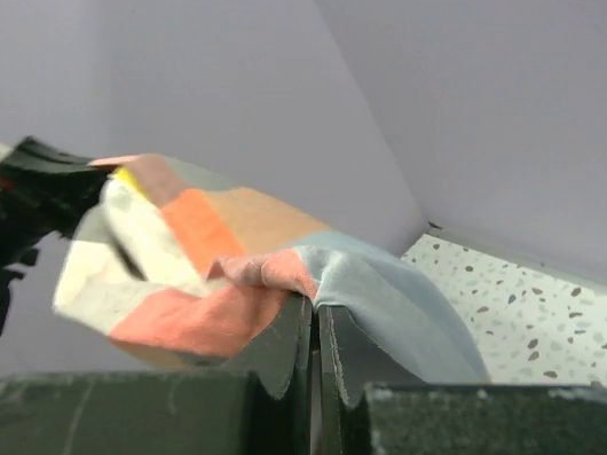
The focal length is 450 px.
For the log: distance between the point at (x=485, y=2) and the point at (x=220, y=94) in m?
=> 0.446 m
Report the depth value at the point at (x=503, y=259). In m, please.
=> 0.865 m
Now determine: the point at (x=485, y=2) or the point at (x=220, y=94), which is farther from the camera?
=> the point at (x=220, y=94)
So which is further, the point at (x=355, y=300) or the point at (x=337, y=110)?
=> the point at (x=337, y=110)
How far away does the point at (x=315, y=196) sit from the point where this was shot in m?
=> 0.938 m
Tell me the distance between the point at (x=355, y=300) and the point at (x=503, y=259). In m, please.
=> 0.839 m
